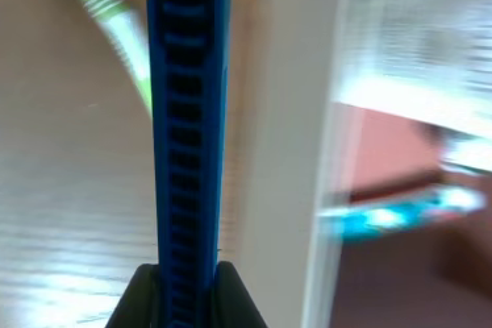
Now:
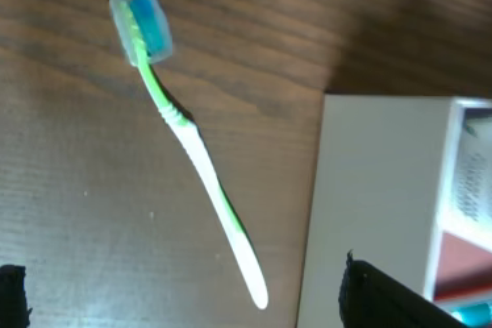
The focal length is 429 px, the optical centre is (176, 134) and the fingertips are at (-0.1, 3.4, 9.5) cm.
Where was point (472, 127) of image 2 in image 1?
out of view
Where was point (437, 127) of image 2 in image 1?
[331, 2]
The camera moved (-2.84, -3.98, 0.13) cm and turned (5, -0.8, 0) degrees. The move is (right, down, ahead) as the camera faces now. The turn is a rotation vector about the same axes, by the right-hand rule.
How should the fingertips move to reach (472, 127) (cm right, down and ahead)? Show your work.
Match in image 1: out of view, so can't triangulate
Depth ≈ 17.0 cm
Right of the camera ≈ 11.9 cm
Down from the camera ≈ -0.3 cm
From the fingertips = (right, down, depth) − fingertips = (11.9, -0.3, 17.0) − (-0.1, 3.4, 9.5) = (12.0, -3.7, 7.5) cm
Is that point where the fingertips would close? no
